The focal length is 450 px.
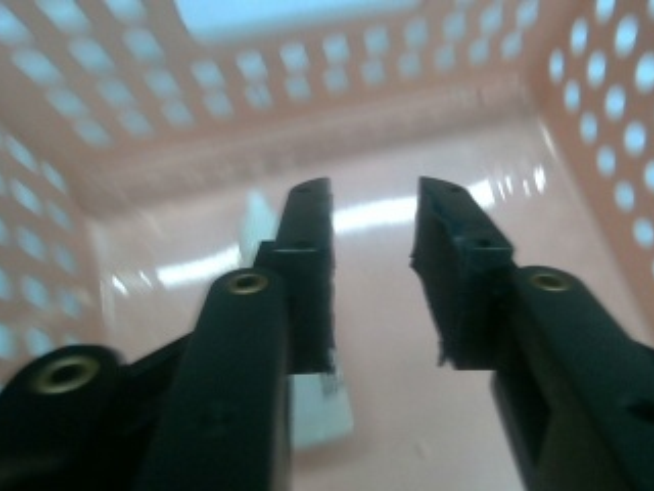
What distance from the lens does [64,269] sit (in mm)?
148

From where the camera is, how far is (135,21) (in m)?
0.128

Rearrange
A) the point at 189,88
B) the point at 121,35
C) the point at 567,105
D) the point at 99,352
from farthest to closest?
the point at 567,105 → the point at 189,88 → the point at 121,35 → the point at 99,352

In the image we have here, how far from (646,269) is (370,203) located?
0.105 metres

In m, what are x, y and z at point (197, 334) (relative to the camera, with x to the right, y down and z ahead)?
(-0.020, 0.014, 0.069)

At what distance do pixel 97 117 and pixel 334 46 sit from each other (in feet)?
0.275

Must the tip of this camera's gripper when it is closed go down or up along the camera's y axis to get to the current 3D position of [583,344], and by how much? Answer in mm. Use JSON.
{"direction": "down", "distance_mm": 19}

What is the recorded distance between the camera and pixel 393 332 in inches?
6.39

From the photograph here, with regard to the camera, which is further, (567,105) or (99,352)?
(567,105)

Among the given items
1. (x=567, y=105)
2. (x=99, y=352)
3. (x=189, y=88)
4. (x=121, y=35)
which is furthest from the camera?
(x=567, y=105)

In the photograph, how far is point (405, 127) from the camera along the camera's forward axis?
0.616 ft

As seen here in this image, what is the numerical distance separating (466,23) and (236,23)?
8.2cm

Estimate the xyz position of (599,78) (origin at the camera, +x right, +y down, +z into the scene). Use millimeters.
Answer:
(99, -61, 155)

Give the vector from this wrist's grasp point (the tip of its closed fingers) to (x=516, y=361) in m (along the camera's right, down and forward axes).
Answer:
(0.022, 0.025, -0.032)

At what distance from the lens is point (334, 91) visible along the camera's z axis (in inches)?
6.79

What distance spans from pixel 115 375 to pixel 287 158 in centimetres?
13.1

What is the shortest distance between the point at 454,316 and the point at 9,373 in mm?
108

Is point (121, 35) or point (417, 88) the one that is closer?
point (121, 35)

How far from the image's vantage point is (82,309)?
0.497 ft

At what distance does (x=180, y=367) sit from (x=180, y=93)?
119 mm

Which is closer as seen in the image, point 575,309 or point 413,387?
point 575,309

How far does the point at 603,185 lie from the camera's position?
16.5 centimetres

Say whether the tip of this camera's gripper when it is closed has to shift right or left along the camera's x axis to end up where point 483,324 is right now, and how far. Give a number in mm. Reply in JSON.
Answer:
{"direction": "right", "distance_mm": 19}

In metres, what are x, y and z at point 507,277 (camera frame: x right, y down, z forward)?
(0.033, 0.006, 0.080)

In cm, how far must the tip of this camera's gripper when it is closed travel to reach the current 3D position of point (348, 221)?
6.8

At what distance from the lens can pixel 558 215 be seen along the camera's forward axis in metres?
0.176

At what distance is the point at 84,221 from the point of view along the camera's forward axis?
6.64 inches
